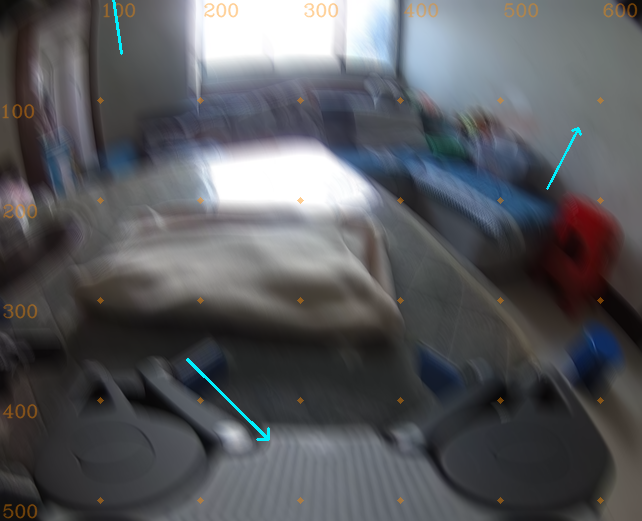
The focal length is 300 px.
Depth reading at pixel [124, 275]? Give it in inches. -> 8.6 in, roughly.
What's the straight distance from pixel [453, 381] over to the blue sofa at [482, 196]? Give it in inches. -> I get 60.7 in.
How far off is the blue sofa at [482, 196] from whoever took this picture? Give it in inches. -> 52.8 in or so.
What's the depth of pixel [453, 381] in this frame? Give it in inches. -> About 3.7 in from the camera.
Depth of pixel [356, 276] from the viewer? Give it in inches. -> Roughly 8.8 in from the viewpoint.
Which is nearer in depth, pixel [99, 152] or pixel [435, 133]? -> Pretty sure it's pixel [99, 152].
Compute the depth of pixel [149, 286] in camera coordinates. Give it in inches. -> That's 8.5 in.
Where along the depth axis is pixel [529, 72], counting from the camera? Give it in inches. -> Approximately 48.9 in.
